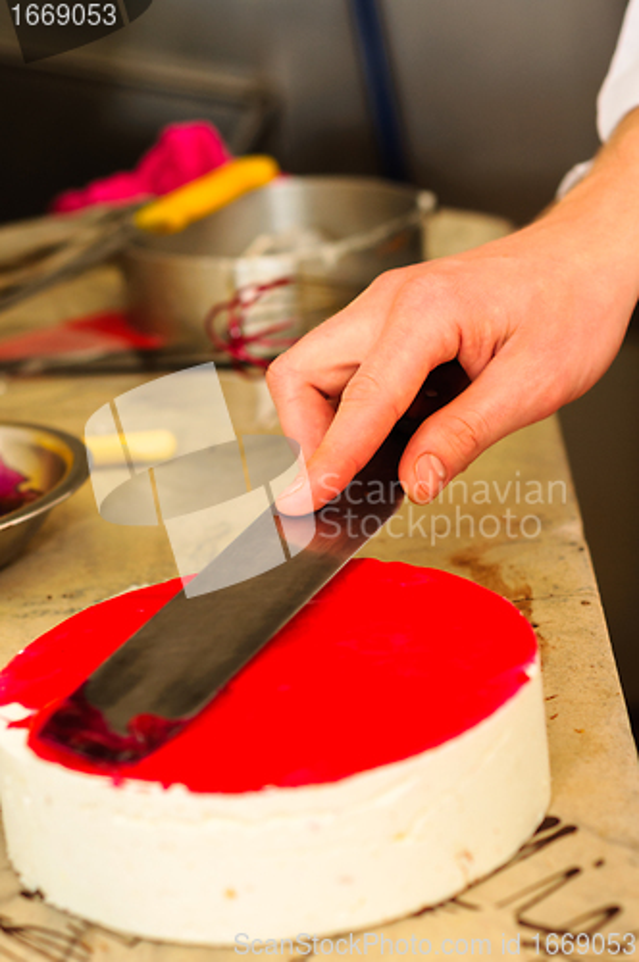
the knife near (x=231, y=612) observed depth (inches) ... 26.1
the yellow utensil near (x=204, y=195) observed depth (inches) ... 43.2
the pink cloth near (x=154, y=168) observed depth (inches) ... 50.2
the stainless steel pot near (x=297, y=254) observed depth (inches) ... 38.3
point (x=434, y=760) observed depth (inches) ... 23.8
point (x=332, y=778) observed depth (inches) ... 23.6
